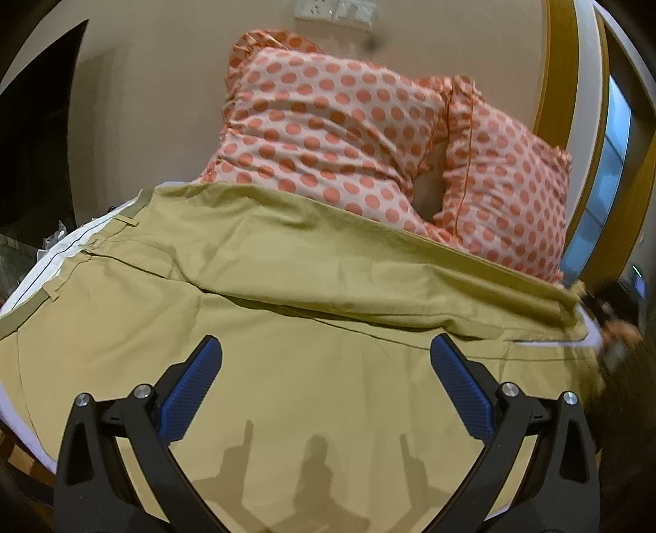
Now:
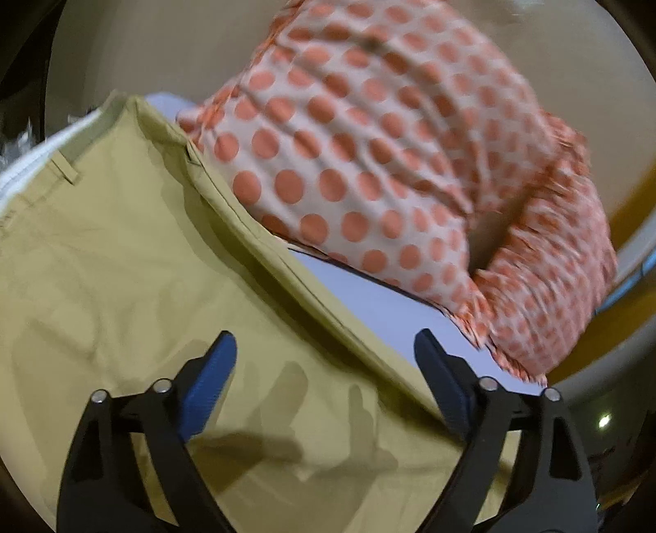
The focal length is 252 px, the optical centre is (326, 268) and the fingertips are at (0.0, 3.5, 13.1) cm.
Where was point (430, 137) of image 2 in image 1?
[338, 140]
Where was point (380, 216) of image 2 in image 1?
[322, 193]
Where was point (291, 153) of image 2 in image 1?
[258, 179]
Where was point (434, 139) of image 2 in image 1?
[341, 140]
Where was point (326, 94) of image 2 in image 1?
[267, 142]
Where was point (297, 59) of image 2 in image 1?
[245, 129]
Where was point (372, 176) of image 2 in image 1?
[309, 174]
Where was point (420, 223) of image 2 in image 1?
[354, 190]
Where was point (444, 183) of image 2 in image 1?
[361, 162]
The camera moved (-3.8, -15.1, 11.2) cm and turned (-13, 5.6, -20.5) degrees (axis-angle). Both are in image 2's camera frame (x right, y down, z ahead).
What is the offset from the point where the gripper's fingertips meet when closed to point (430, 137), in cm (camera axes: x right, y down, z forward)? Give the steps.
Match in image 1: (338, 140)
Lens distortion: significant, but it mostly cancels in the depth
Corrected for the turn = (338, 140) rotated by (13, -5.6, 20.5) degrees = (375, 71)
Parallax in y = 71 − 137 = -66 px
Pixels from centre = 71 − 268 = -197 px
Depth = (focal length × move down − pixels from centre × move ahead) / parallax = (252 × (-15.1) − (-197) × 11.2) / (-66) = (-3805.2 − (-2206.4)) / (-66) = -1598.8 / (-66) = 24.2 cm
Right of the camera ≈ 11.8 cm
Down from the camera ≈ -15.0 cm
From the fingertips = (right, down, depth) − fingertips = (11.8, -15.0, 24.2) − (0.0, 3.5, 13.1) = (11.8, -18.5, 11.1) cm
Is that point where the fingertips would close? no
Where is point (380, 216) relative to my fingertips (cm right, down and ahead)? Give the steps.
Match in image 1: (322, 193)
Lens distortion: small
Corrected for the turn = (322, 193) rotated by (13, -5.6, 20.5) degrees = (336, 125)
Parallax in y = 125 − 216 = -91 px
Pixels from centre = 125 − 268 = -143 px
Depth = (focal length × move down − pixels from centre × move ahead) / parallax = (252 × (-15.1) − (-143) × 11.2) / (-91) = (-3805.2 − (-1601.6)) / (-91) = -2203.6 / (-91) = 24.2 cm
Right of the camera ≈ 5.3 cm
Down from the camera ≈ -5.2 cm
From the fingertips = (right, down, depth) − fingertips = (5.3, -5.2, 24.2) − (0.0, 3.5, 13.1) = (5.3, -8.7, 11.1) cm
Is that point where the fingertips would close? no
